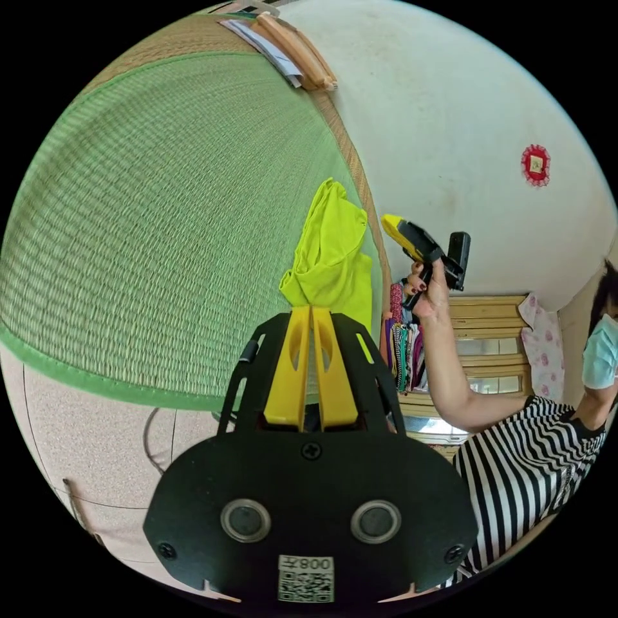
<question>what's the real distance the surface at (437, 177) to the surface at (280, 474)</question>
<answer>Somewhere around 126.5 centimetres.</answer>
<question>In this picture, how far from the camera is the surface at (280, 474)?</question>
<answer>Its depth is about 4.0 centimetres.</answer>
<question>Who is nearer to the camera, the surface at (403, 261) or the surface at (445, 204)?</question>
<answer>The surface at (445, 204) is closer.</answer>
<question>What's the z-distance of the surface at (437, 177) from the camera?</question>
<answer>Approximately 69.3 centimetres.</answer>
<question>Can you measure the surface at (403, 261) to the surface at (387, 322)?</question>
<answer>~74.4 centimetres</answer>
<question>The surface at (311, 291) is how far from the surface at (445, 204)?</question>
<answer>They're about 120.1 centimetres apart.</answer>
